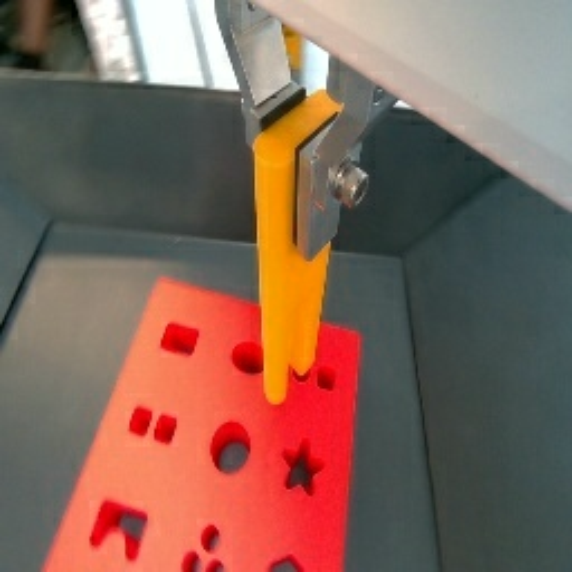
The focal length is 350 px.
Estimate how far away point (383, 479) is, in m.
0.354
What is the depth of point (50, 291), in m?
0.436
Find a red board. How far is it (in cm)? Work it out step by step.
Pixel: (188, 468)
Edges: (101, 425), (351, 445)
Span in the image = √((351 − 101)² + (445 − 425)²) = 251 px
Actual span ≈ 23.0 cm
Depth = focal length × actual span / span in the image = 350 × 23.0 / 251 = 32.1 cm
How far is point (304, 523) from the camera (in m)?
0.290
